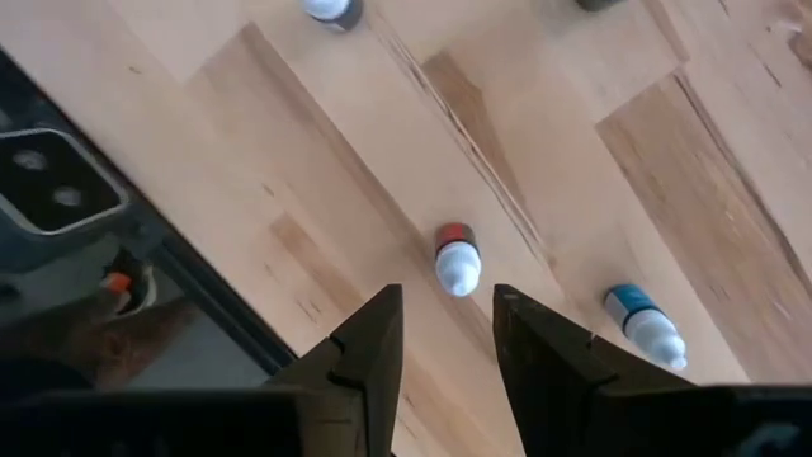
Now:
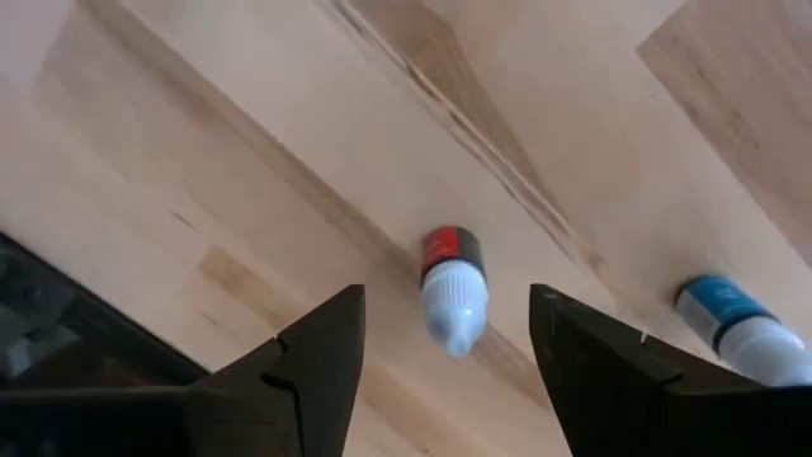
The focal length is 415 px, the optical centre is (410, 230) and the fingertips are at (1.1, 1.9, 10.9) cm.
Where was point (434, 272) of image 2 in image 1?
[448, 246]
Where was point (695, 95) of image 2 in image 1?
[628, 161]
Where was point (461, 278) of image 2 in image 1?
[465, 253]
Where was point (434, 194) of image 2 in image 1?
[449, 198]
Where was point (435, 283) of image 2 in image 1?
[448, 253]
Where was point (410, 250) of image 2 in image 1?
[428, 236]
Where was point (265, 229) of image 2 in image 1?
[327, 206]
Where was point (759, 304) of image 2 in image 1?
[654, 302]
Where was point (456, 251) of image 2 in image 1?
[461, 237]
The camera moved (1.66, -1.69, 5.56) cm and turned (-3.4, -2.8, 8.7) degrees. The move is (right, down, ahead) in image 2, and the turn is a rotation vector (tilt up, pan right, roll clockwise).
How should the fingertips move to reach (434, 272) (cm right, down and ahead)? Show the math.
Same point in image 1: (448, 246)
Lens distortion: small
Without the rotation = (448, 246) rotated by (3.4, 2.8, -8.7) degrees = (469, 214)
Parallax in y = 214 − 272 = -58 px
Pixels from centre = 214 − 230 = -16 px
Depth = (focal length × move down − pixels from centre × move ahead) / parallax = (415 × (-1.69) − (-16) × 5.56) / (-58) = (-701.35 − (-88.96)) / (-58) = -612.39 / (-58) = 10.6 cm
Right of the camera = (x − centre x) × depth / focal length = (434 − 410) × 10.6 / 415 = 0.6 cm
Down from the camera = (y − centre y) × depth / focal length = (272 − 230) × 10.6 / 415 = 1.1 cm
Offset = (right, down, depth) − fingertips = (0.6, 1.1, 10.6) − (1.1, 1.9, 10.9) = (-0.5, -0.8, -0.3) cm
Between the fingers? yes
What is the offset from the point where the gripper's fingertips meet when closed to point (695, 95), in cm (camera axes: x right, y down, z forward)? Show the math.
Same point in image 1: (628, 161)
Lens distortion: small
Without the rotation = (628, 161) rotated by (3.4, 2.8, -8.7) degrees = (642, 98)
Parallax in x = 642 − 695 = -53 px
Pixels from centre = 642 − 410 = 232 px
Depth = (focal length × move right − pixels from centre × move ahead) / parallax = (415 × 1.66 − 232 × 5.56) / (-53) = (688.9 − 1289.92) / (-53) = -601.02 / (-53) = 11.3 cm
Right of the camera = (x − centre x) × depth / focal length = (695 − 410) × 11.3 / 415 = 7.8 cm
Down from the camera = (y − centre y) × depth / focal length = (95 − 230) × 11.3 / 415 = -3.7 cm
Offset = (right, down, depth) − fingertips = (7.8, -3.7, 11.3) − (1.1, 1.9, 10.9) = (6.7, -5.6, 0.4) cm
Between the fingers? no
